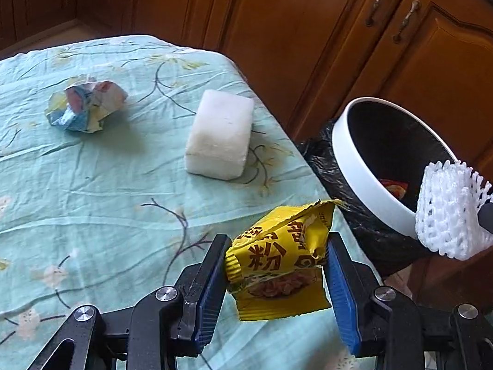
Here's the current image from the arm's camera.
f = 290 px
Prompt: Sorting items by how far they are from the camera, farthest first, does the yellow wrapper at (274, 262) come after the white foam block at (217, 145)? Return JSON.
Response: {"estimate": "yes"}

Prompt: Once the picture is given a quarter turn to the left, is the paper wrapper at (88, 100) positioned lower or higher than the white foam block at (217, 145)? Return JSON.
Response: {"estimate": "lower"}

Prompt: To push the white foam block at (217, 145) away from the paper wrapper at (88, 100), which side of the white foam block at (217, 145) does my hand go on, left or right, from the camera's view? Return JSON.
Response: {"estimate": "left"}

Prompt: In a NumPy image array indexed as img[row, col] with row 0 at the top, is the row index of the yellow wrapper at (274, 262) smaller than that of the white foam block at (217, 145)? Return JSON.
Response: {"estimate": "no"}

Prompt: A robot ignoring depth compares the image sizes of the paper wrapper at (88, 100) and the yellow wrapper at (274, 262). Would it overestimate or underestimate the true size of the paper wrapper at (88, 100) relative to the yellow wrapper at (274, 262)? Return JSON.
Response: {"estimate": "underestimate"}

